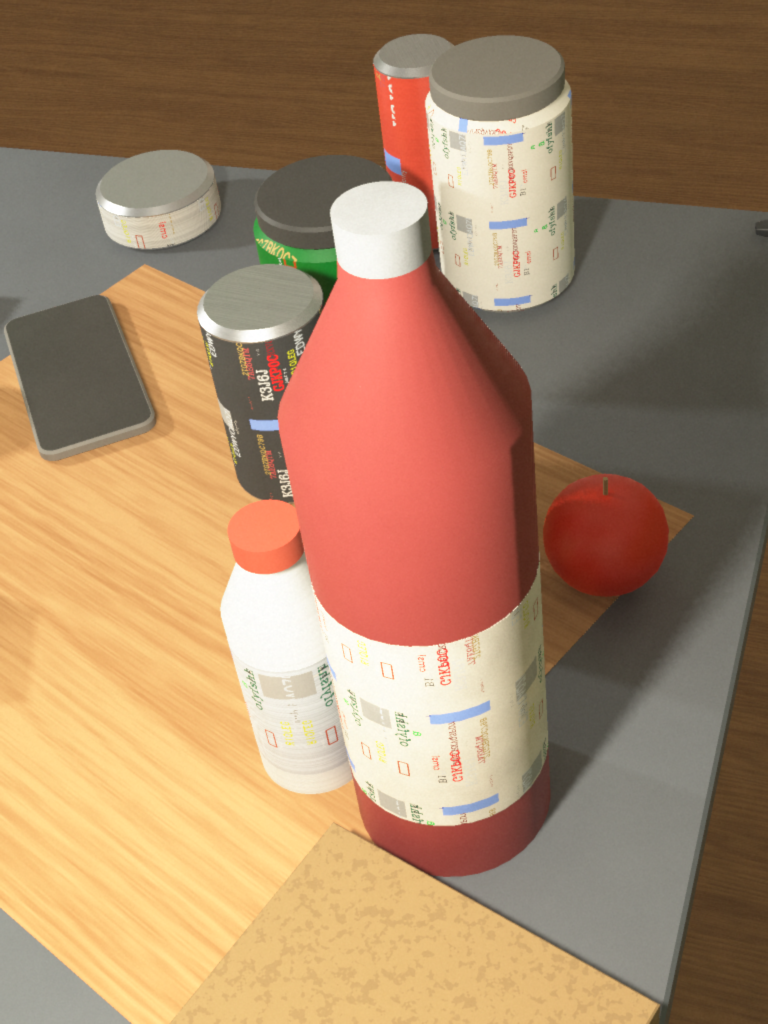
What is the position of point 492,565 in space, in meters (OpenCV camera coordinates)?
(0.038, 0.019, 0.498)

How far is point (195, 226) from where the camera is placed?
999 mm

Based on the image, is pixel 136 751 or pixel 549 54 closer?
pixel 136 751

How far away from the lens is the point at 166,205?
98.2cm

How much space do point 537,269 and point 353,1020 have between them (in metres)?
0.491

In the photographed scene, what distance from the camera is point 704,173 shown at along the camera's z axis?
2345mm

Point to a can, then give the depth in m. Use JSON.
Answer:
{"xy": [257, 363], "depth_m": 0.728}

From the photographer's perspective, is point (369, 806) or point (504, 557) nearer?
point (504, 557)

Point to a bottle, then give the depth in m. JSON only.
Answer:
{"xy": [282, 651], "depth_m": 0.590}

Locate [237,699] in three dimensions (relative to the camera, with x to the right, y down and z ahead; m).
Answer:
(-0.073, 0.093, 0.706)

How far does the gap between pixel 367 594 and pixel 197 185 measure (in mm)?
570

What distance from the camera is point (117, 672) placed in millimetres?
728

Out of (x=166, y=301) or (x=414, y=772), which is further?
(x=166, y=301)

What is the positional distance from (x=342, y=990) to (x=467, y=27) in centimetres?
252.8

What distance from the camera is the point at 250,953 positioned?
579 mm

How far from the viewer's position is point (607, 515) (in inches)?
27.21

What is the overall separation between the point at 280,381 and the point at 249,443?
4.9 centimetres

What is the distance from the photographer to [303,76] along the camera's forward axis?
2.739 m

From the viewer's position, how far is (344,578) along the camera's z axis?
0.502m
